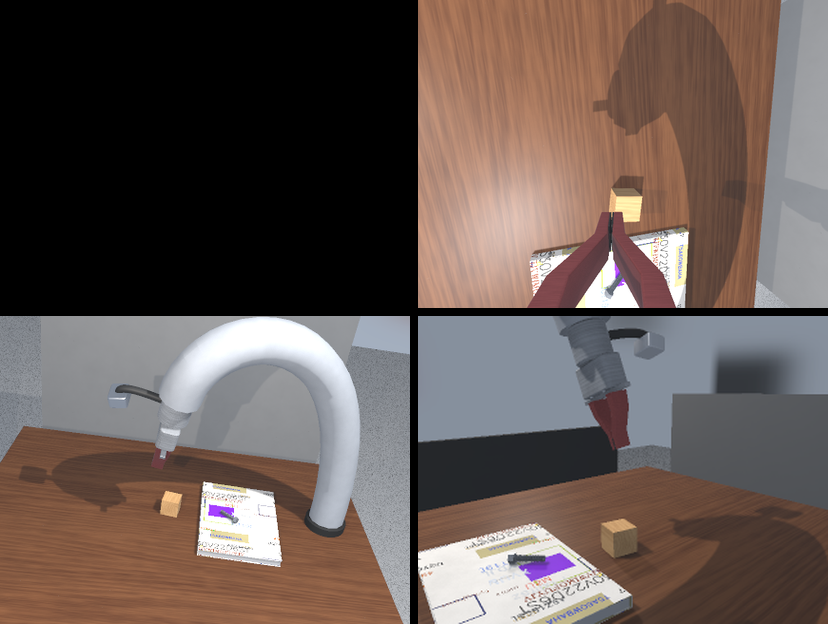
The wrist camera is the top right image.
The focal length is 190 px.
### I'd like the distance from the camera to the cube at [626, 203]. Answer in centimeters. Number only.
25.7

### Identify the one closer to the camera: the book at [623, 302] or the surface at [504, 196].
surface at [504, 196]

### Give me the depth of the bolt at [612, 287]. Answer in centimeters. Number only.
28.5

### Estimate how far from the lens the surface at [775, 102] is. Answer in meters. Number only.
0.546

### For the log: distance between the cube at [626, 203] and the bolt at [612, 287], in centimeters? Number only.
13.9

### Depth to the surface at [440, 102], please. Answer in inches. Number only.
8.8

